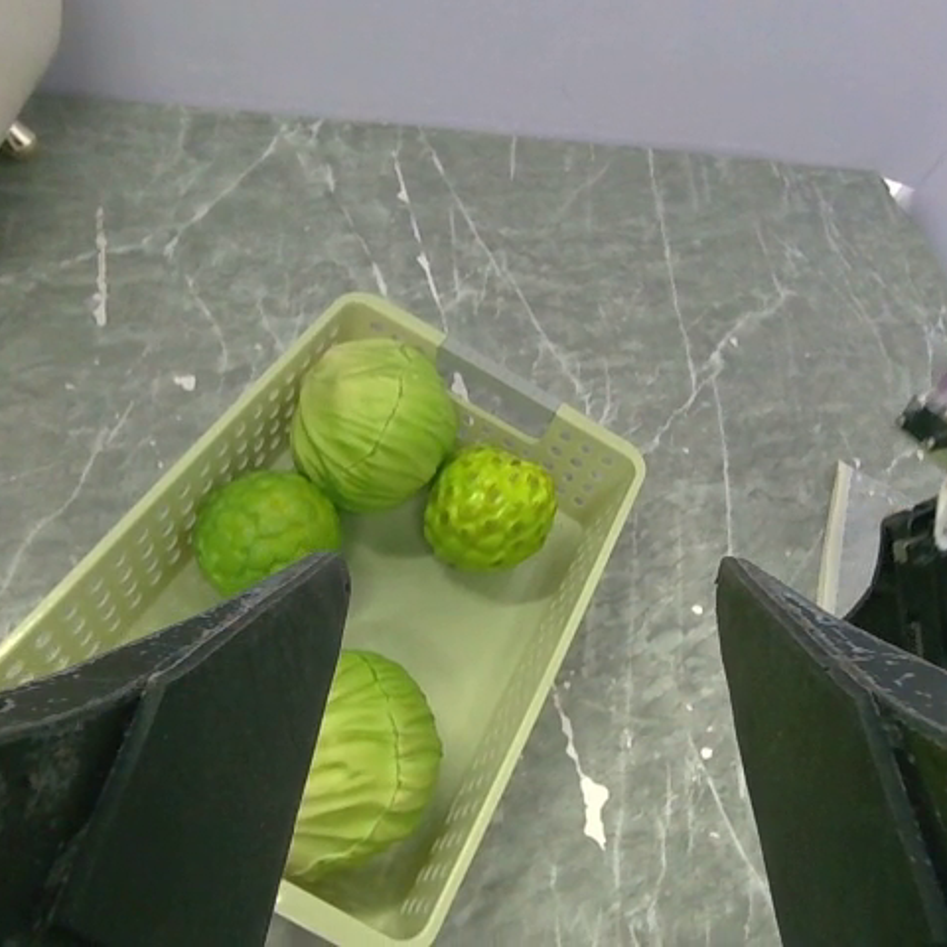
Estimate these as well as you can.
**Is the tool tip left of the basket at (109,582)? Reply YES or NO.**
NO

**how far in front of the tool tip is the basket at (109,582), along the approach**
0.107 meters

